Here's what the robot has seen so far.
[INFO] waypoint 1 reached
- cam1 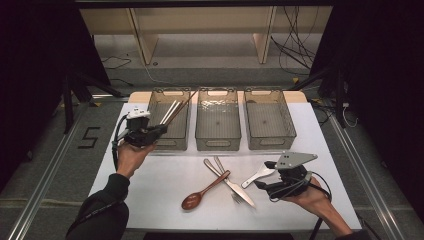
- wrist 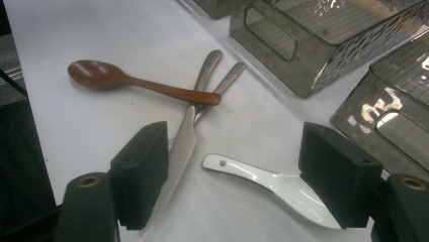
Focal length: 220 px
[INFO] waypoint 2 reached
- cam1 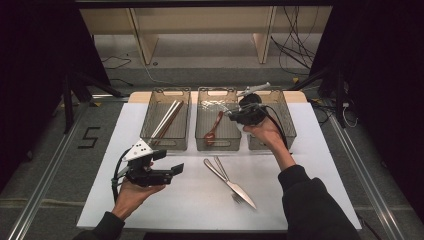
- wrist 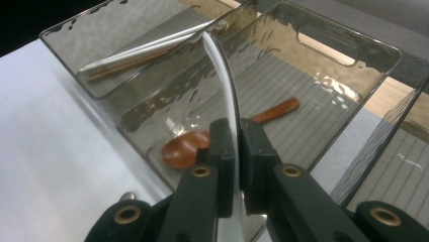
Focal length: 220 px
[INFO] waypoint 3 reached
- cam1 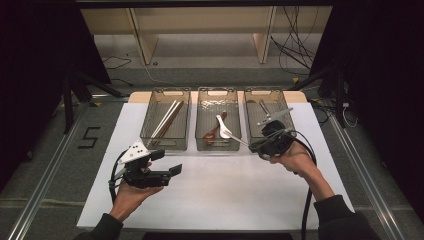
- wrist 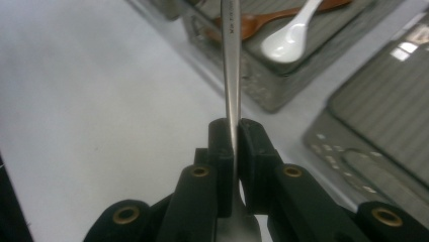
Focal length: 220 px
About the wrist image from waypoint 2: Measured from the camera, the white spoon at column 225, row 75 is 9.1 centimetres away.
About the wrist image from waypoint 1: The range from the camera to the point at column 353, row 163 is 7.0 centimetres.
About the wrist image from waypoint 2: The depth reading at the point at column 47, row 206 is 24.0 centimetres.
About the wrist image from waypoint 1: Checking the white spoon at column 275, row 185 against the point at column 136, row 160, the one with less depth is the point at column 136, row 160.
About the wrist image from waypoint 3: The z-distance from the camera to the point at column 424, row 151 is 20.2 centimetres.
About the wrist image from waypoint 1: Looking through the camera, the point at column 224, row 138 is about 22.6 centimetres away.
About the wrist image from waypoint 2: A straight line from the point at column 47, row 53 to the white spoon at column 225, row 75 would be 41.2 centimetres long.
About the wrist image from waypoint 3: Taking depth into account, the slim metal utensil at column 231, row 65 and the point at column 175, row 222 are 6.7 centimetres apart.
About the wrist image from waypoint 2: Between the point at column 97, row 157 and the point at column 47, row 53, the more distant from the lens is the point at column 47, row 53.
